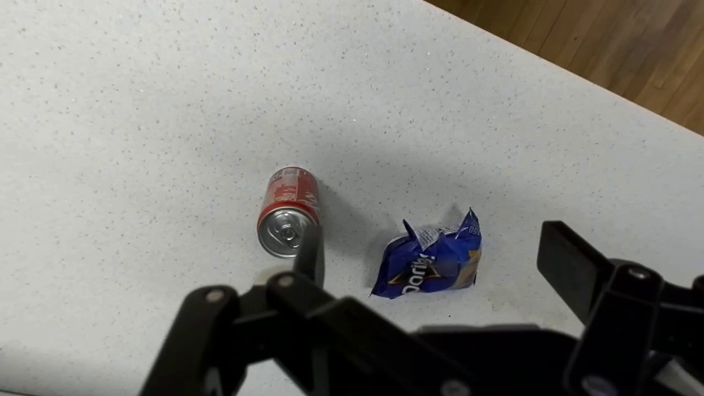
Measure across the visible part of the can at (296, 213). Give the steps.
True size ≈ 5.4 cm
Edges: (262, 204), (319, 220)
Apparent size = √((319 - 262)² + (220 - 204)²) = 59 px
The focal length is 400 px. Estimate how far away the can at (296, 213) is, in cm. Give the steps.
Distance from the camera = focal length × true size / apparent size = 400 × 5.4 / 59 = 36.6 cm
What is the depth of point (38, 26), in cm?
36.8
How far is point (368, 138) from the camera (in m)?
0.44
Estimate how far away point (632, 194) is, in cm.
50.1
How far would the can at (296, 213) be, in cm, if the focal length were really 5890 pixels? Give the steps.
Distance from the camera = focal length × true size / apparent size = 5890 × 5.4 / 59 = 539.1 cm
